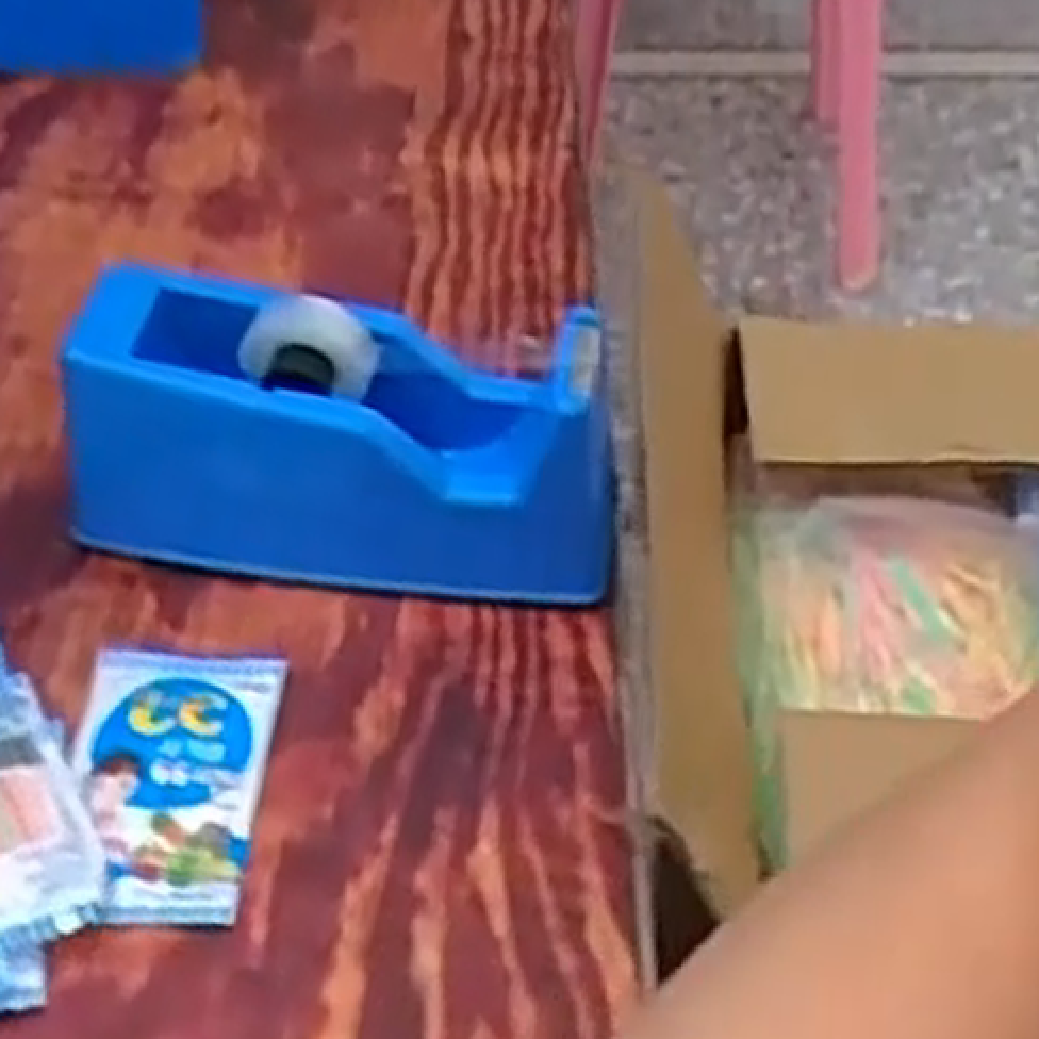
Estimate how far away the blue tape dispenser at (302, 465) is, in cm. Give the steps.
Opposite edges: (65, 410), (611, 462)
Physical span ≈ 20.8 cm
Apparent span = sqrt((611 - 65)^2 + (462 - 410)^2) = 548 px
Focal length ≈ 1690 px
Depth = focal length * physical span / apparent span = 1690 * 20.8 / 548 = 64.1 cm
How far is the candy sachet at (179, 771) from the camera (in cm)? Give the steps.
Opposite edges: (192, 655), (134, 925)
Physical span ≈ 9.4 cm
Apparent span = sqrt((192 - 134)^2 + (925 - 655)^2) = 276 px
Depth = focal length * physical span / apparent span = 1690 * 9.4 / 276 = 57.6 cm
